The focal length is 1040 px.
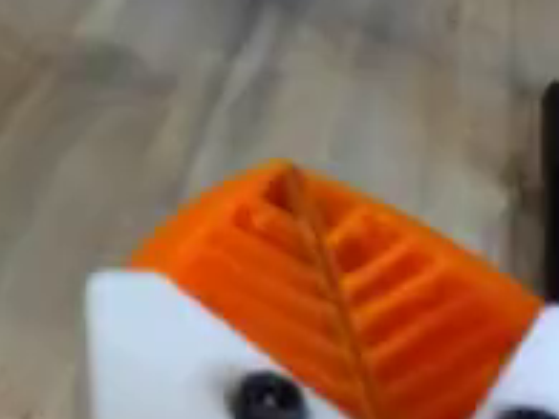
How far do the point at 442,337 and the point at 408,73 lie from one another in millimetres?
476

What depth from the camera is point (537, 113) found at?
595 millimetres

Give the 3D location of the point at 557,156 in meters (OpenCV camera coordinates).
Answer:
(0.129, -0.027, 0.548)

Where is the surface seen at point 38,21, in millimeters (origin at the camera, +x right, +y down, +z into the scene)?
(-131, -104, 562)

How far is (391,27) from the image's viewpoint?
0.641 metres

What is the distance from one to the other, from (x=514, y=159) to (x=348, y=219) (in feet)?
1.340

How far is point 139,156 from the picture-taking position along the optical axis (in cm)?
48.6

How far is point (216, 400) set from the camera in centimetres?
11.6

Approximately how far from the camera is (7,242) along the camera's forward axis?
419mm

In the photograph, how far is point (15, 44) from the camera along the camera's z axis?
54.2cm

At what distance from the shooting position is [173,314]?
0.128 m

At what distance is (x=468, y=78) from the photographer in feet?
1.996

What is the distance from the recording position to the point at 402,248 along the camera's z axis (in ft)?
0.498

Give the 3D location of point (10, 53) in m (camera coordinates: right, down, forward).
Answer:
(-0.140, -0.082, 0.533)
